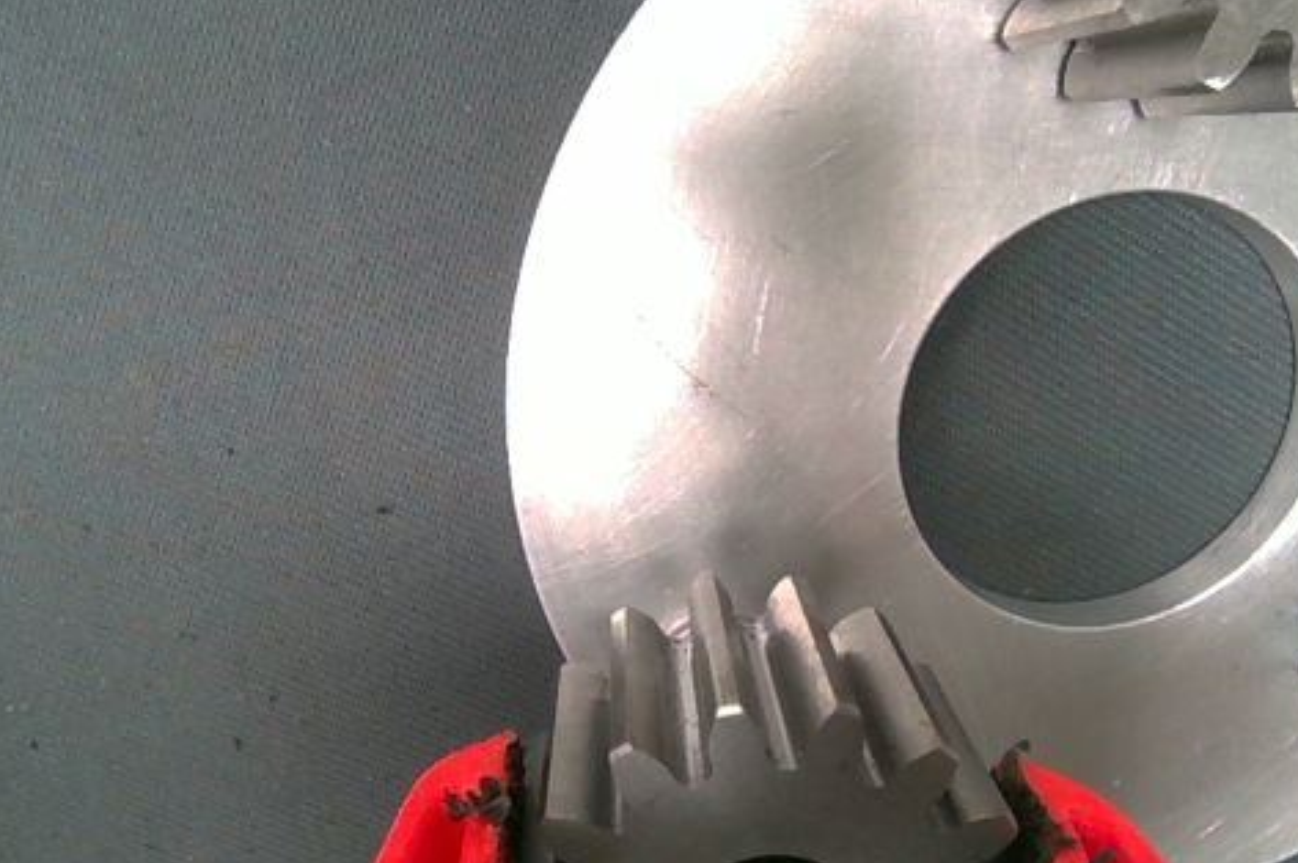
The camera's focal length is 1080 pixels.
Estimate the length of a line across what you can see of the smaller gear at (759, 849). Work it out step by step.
Real span ≈ 3.5 cm
Edge pixels: (533, 839), (989, 860)
Span in the image = √((989 - 533)² + (860 - 839)²) = 456 px
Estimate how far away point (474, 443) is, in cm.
12.4
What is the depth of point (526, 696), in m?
0.135
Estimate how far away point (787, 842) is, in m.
0.082
